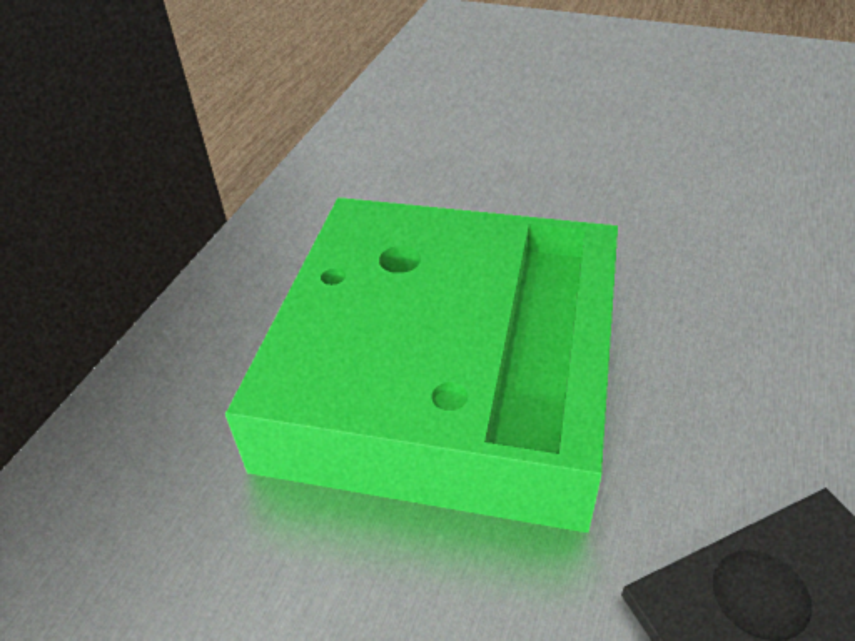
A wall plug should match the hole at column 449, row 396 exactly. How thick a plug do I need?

0.6 inches

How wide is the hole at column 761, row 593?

1.4 inches

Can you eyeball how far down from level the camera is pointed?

45°

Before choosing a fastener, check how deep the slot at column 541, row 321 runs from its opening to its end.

0.7 inches

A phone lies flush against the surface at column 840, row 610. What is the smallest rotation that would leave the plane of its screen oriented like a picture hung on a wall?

90°

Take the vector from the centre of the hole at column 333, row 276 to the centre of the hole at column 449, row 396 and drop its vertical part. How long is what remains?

3.8 inches

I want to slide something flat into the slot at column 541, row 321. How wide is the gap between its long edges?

1.2 inches

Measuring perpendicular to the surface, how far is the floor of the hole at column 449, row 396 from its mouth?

0.2 inches

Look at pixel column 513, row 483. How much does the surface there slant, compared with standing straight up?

0°

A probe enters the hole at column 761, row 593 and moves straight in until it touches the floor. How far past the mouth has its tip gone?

0.2 inches

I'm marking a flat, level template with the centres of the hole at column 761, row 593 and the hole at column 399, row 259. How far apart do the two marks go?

8.4 inches

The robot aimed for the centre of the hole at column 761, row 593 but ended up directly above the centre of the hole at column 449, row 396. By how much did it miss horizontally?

5.4 inches

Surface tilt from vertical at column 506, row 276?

89°

